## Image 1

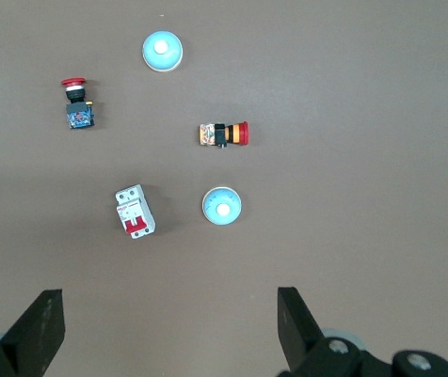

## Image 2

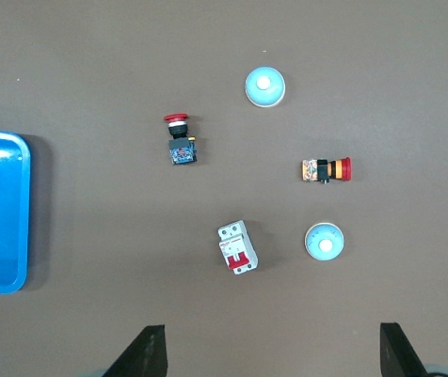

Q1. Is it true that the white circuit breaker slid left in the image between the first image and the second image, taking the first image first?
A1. no

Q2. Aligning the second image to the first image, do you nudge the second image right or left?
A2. left

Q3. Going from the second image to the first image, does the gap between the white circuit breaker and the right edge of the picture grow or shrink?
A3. grow

